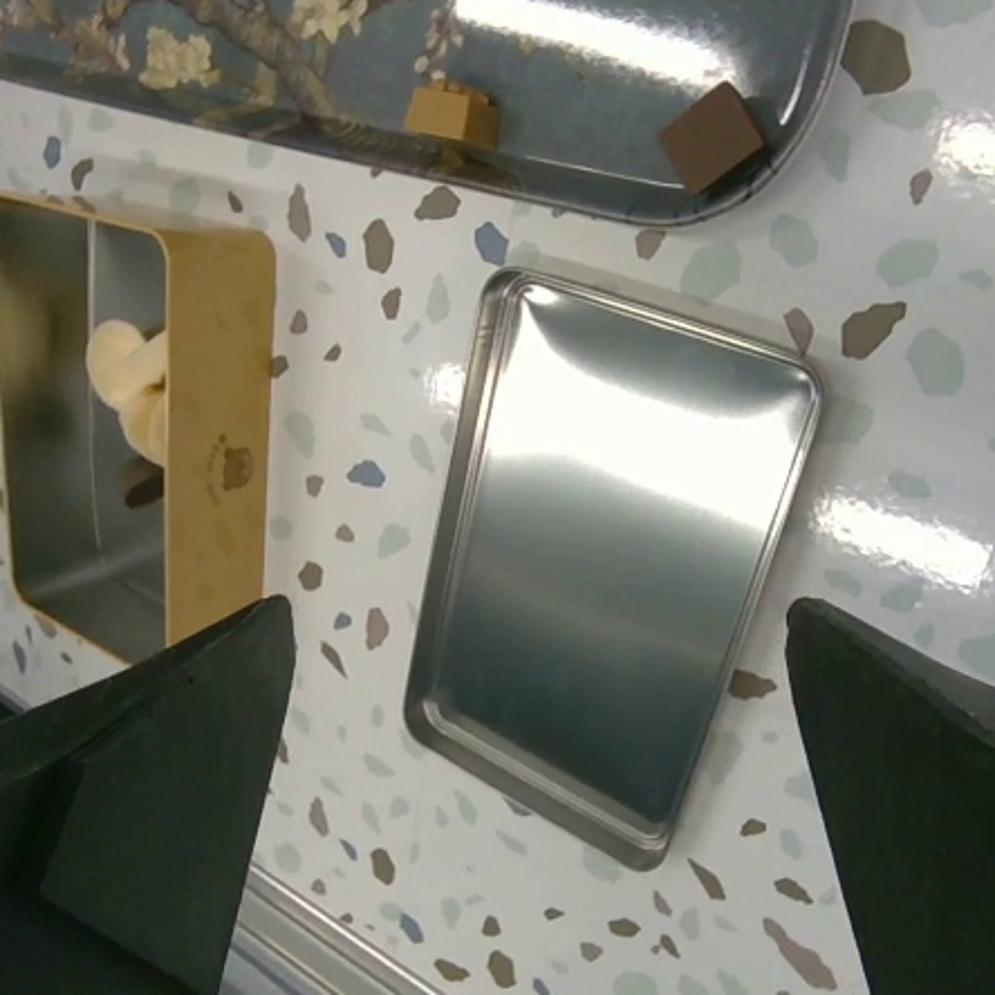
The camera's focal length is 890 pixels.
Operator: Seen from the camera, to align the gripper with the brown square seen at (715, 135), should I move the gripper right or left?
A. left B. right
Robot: B. right
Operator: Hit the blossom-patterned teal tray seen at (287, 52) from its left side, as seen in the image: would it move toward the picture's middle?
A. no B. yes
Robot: B. yes
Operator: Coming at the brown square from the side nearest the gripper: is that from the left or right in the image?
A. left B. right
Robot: A. left
